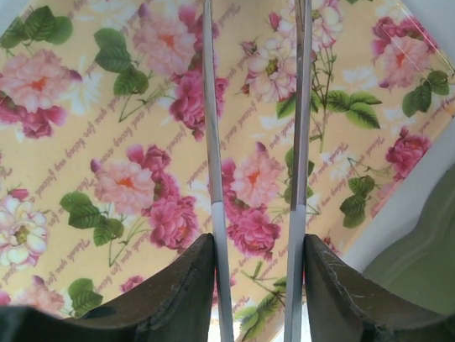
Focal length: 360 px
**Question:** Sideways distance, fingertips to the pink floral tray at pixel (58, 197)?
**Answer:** left: 11.1 cm

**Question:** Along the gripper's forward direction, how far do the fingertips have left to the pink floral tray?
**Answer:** ~4.5 cm

